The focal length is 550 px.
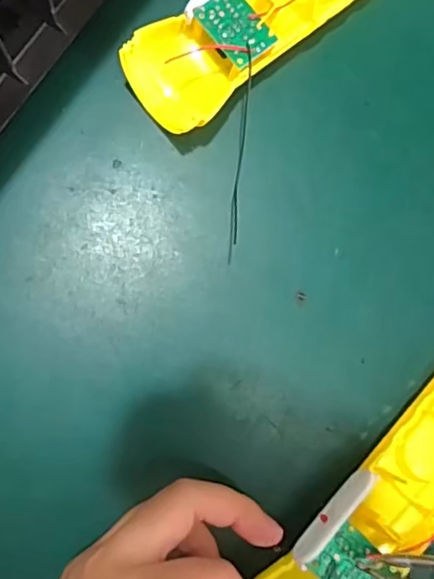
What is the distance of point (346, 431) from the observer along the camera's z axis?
10.92 inches

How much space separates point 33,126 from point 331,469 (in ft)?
0.724

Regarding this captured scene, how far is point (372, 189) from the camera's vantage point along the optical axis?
0.956 ft

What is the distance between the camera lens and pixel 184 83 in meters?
0.267

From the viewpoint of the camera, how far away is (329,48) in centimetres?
28.4

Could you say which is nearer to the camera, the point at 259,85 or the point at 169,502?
the point at 169,502

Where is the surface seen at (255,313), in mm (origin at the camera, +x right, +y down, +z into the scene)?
(19, 12, 278)

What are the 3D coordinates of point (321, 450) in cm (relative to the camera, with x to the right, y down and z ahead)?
(4.9, 7.7, 27.6)

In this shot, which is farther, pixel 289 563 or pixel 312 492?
pixel 312 492

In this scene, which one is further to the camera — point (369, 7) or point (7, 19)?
point (369, 7)

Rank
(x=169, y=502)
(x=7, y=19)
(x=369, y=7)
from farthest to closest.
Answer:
(x=369, y=7) → (x=7, y=19) → (x=169, y=502)

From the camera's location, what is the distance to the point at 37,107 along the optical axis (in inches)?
10.31

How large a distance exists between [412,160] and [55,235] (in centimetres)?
18.8

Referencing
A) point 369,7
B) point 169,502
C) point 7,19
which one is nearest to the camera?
point 169,502

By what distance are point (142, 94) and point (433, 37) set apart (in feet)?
0.515

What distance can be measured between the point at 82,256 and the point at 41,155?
5.5 centimetres

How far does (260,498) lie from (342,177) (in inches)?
6.46

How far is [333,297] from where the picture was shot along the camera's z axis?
0.283 m

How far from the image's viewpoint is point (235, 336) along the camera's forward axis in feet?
0.906

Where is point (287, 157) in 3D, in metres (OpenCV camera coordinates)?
(0.036, -0.068, 0.284)

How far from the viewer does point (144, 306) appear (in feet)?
0.891

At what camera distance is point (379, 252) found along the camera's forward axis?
11.45 inches

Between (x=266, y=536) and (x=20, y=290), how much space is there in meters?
0.158
